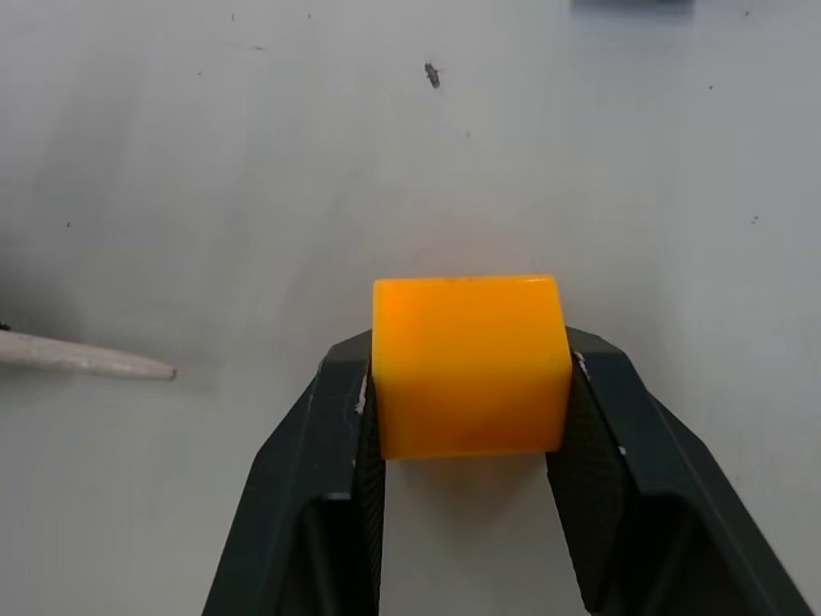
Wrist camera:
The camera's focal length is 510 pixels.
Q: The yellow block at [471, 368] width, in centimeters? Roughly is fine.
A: 3
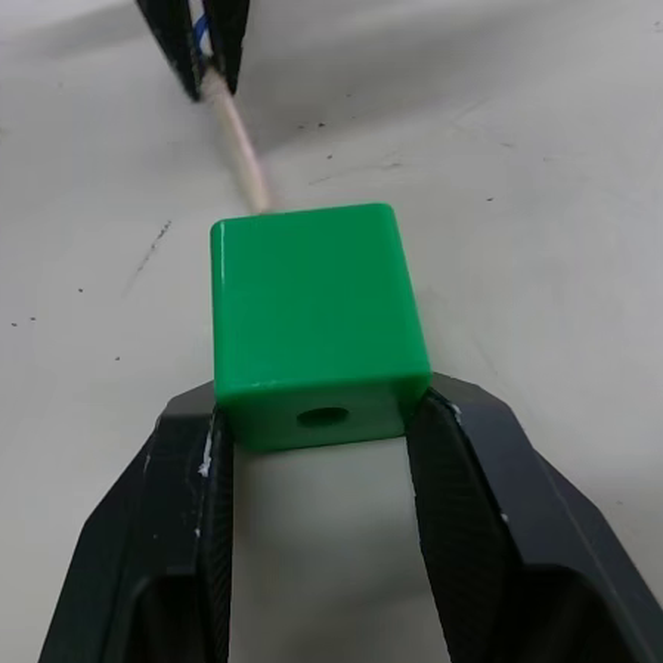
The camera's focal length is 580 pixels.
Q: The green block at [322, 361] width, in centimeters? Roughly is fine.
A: 3
